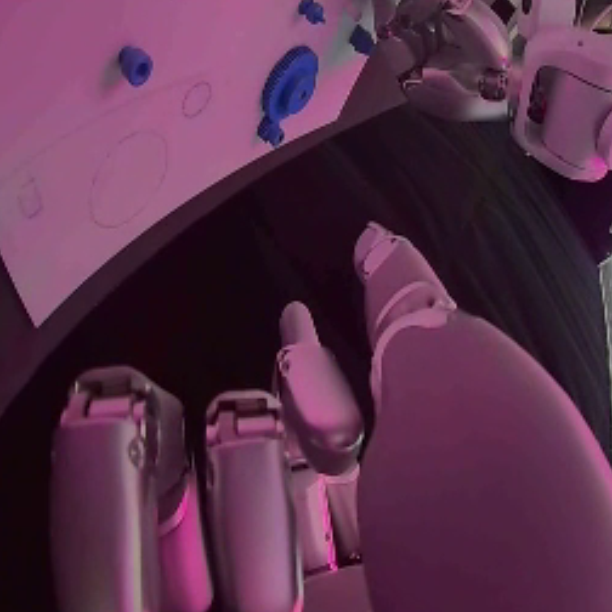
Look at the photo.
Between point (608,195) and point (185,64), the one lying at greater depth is point (608,195).
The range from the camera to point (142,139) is 20.0 cm.
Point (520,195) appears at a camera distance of 155.3 cm.
